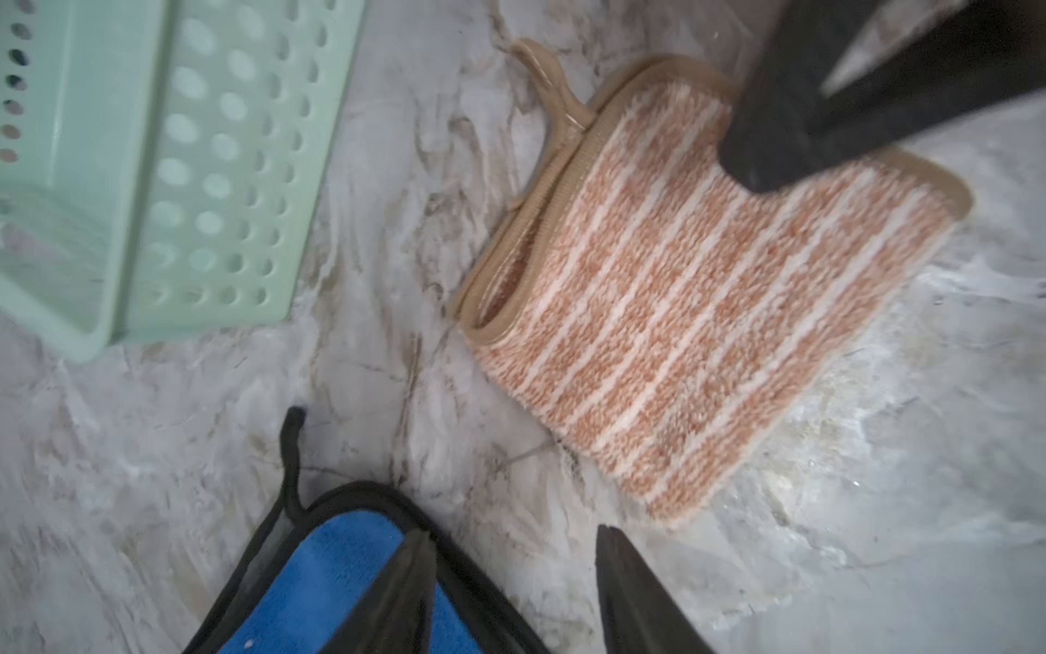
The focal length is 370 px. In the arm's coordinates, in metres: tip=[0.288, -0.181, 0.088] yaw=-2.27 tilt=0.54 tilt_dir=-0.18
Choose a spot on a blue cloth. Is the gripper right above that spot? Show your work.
Blue cloth: at (340, 571)
Where the gripper would land: (563, 453)
Gap right in the image ≈ -0.106 m
Gap up in the image ≈ -0.058 m
Image right, in the arm's axes = (cos(yaw), sin(yaw)) = (cos(-2.27), sin(-2.27)) = (-0.644, -0.765)
Image up, in the arm's axes = (-sin(yaw), cos(yaw)) = (0.765, -0.644)
Move = gap right × image right + gap up × image up = -0.106 × (-0.644, -0.765) + (-0.058) × (0.765, -0.644) = (0.024, 0.118) m
Target = tip + move = (0.288, -0.181) + (0.024, 0.118) = (0.312, -0.063) m
Length of the move = √(0.024² + 0.118²) = 0.120 m
Lined up (within 0.02 m)? 0.120 ≥ 0.02, so no
